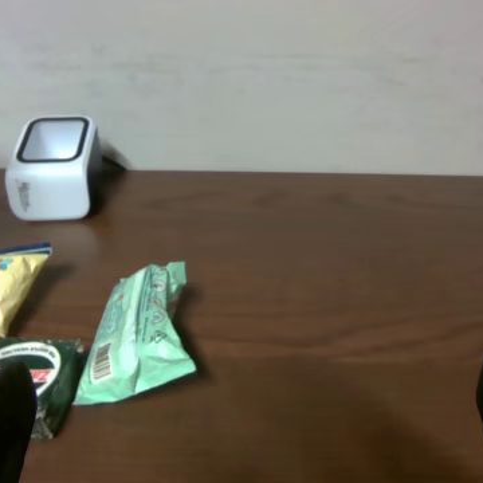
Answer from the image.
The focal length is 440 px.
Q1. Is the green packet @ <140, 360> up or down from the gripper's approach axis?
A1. For pointing at the green packet @ <140, 360>, the required vertical shift in the gripper frame is down.

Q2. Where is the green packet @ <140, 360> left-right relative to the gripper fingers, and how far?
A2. Roughly 7.0 cm to the left for the green packet @ <140, 360>.

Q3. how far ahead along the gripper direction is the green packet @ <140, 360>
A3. About 14.9 cm along the axis.

